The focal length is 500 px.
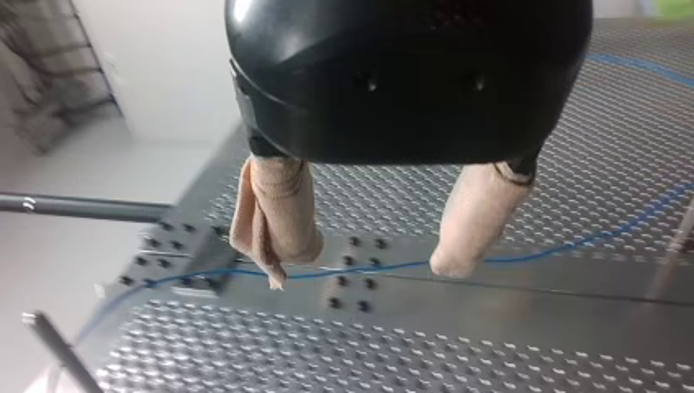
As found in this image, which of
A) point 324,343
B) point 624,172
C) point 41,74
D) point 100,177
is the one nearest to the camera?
point 324,343

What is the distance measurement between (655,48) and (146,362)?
91.8 cm

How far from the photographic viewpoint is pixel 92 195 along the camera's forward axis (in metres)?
1.85

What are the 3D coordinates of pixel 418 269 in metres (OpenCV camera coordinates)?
(0.069, 0.061, 0.526)

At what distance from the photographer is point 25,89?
6.673 feet

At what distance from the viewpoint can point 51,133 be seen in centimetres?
215.4

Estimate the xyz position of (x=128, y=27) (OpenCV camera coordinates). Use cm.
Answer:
(-77.4, -63.8, 172.2)

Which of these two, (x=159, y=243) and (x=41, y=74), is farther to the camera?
(x=41, y=74)

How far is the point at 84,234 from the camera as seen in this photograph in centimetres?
172.6

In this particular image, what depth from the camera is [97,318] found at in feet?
1.70

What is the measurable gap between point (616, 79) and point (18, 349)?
5.126 ft

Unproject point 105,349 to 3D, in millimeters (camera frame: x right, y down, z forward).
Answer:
(-241, 134, 486)

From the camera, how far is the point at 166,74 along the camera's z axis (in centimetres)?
181.7

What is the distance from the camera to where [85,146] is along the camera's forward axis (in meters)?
2.12

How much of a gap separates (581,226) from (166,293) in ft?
1.51

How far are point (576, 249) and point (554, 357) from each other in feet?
0.46

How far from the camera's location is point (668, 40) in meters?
0.88

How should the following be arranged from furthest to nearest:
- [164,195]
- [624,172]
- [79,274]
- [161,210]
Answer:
[164,195] → [79,274] → [161,210] → [624,172]

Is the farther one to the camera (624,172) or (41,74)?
(41,74)

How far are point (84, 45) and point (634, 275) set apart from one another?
2.21 metres

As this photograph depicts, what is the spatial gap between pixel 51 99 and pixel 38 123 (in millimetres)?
127

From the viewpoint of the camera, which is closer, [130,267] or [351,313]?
[351,313]

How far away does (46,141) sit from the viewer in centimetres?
213.1
